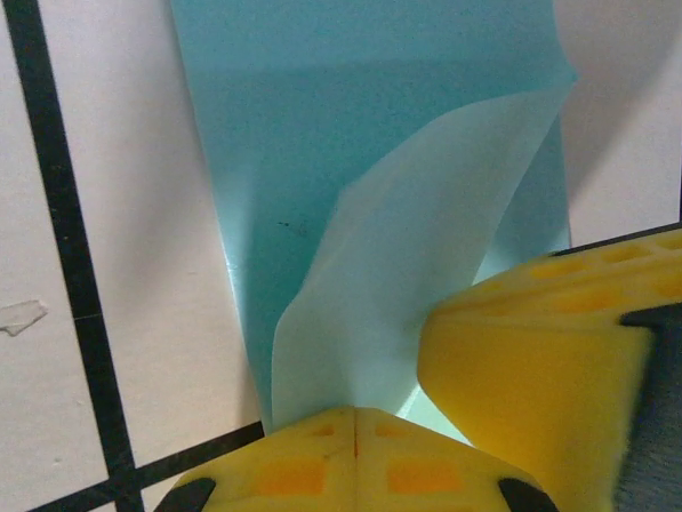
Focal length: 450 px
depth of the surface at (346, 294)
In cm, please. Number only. 9
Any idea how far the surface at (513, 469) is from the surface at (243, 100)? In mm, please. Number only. 72
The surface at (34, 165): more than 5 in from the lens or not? no
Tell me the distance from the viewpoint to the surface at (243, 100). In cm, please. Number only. 8
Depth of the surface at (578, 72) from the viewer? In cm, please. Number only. 13
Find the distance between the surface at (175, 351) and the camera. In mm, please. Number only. 74
